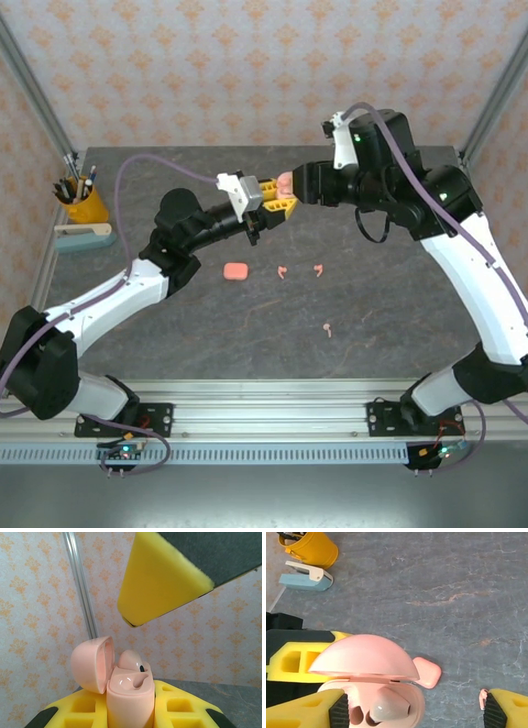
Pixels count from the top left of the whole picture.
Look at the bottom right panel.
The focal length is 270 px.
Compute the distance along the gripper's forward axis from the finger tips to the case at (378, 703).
1.7 cm more.

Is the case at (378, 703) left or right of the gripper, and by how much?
About 1.6 cm to the left, I think.

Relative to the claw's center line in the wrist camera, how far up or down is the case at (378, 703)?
Target offset 1.9 cm down.

